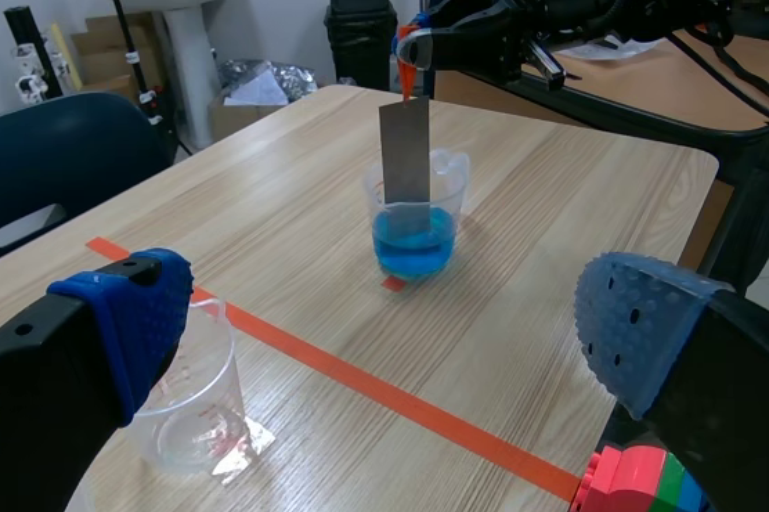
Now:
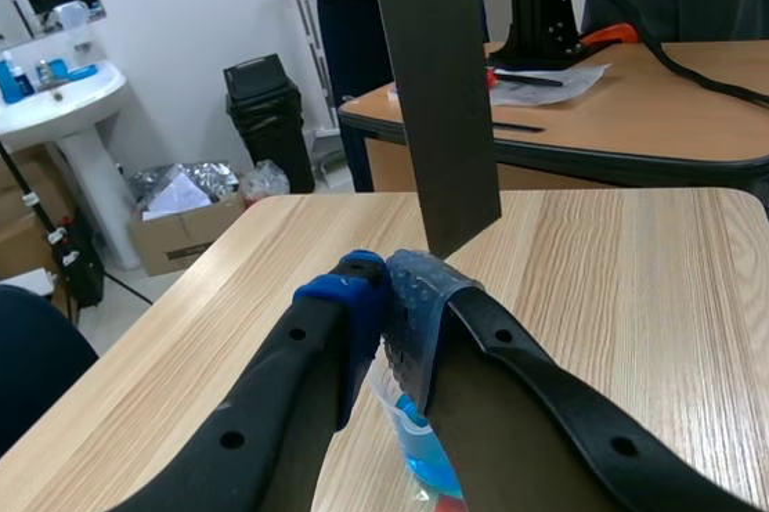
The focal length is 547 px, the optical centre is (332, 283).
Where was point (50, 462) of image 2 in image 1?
[133, 213]
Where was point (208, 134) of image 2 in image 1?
[301, 41]
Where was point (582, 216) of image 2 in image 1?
[576, 146]
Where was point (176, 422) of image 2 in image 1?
[225, 208]
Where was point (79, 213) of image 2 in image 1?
[168, 87]
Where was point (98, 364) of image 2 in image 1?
[177, 166]
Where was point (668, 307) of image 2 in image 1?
[602, 212]
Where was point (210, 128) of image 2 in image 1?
[305, 35]
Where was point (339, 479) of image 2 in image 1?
[327, 256]
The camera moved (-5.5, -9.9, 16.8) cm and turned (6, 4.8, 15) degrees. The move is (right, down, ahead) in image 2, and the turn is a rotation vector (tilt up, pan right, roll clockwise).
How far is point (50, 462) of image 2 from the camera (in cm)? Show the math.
Same point in image 1: (133, 213)
Lens distortion: small
Corrected for the turn = (133, 213) rotated by (-6, -4.8, -15) degrees = (76, 330)
Shift in y = 330 − 462 = -132 px
Pixels from centre = 330 − 283 = 47 px
Depth = (focal length × move down − pixels from centre × move ahead) ÷ shift = (547 × (-9.9) − 47 × 16.8) ÷ (-132) = (-5415.3 − 789.6) ÷ (-132) = -6204.9 ÷ (-132) = 47.0 cm
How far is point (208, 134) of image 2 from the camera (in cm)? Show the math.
Same point in image 1: (301, 41)
Lens distortion: small
Corrected for the turn = (301, 41) rotated by (-6, -4.8, -15) degrees = (204, 125)
Shift in y = 125 − 134 = -9 px, too small to triangulate
Estimated depth ≈ 250.8 cm
